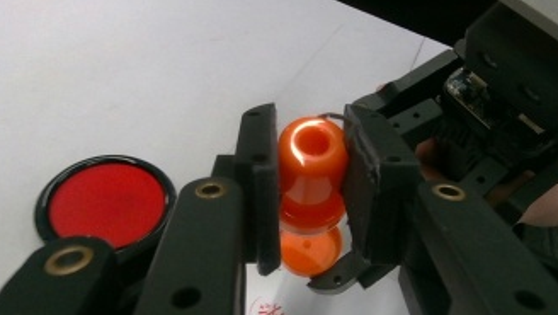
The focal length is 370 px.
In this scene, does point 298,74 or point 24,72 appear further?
point 298,74

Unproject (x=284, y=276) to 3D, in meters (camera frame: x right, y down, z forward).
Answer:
(0.003, 0.065, 0.200)

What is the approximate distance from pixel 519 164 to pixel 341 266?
80 millimetres

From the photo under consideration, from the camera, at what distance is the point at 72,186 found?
196 mm

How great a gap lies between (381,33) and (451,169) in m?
0.291

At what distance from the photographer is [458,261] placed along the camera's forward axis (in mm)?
55

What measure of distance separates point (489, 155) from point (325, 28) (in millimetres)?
305

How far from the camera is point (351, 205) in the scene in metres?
0.095

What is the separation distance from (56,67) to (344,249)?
9.54 inches

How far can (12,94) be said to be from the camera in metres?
0.247

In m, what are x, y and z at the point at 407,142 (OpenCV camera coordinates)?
(0.058, -0.007, 0.165)

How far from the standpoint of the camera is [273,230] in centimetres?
8.1

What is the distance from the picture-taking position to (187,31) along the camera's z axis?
34.9 centimetres

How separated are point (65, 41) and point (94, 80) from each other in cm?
5.5

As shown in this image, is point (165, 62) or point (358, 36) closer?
point (165, 62)

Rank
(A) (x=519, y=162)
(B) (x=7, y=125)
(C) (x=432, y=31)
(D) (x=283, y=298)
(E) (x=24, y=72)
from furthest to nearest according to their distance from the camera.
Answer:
(C) (x=432, y=31)
(E) (x=24, y=72)
(B) (x=7, y=125)
(D) (x=283, y=298)
(A) (x=519, y=162)

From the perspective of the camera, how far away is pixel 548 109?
4.73 inches

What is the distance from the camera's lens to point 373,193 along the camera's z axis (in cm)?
8.1

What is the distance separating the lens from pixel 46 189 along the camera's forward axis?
190 mm

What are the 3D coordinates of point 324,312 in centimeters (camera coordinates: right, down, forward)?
(2.4, 8.1, 19.0)

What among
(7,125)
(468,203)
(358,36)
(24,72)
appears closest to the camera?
(468,203)

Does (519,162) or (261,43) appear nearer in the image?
(519,162)
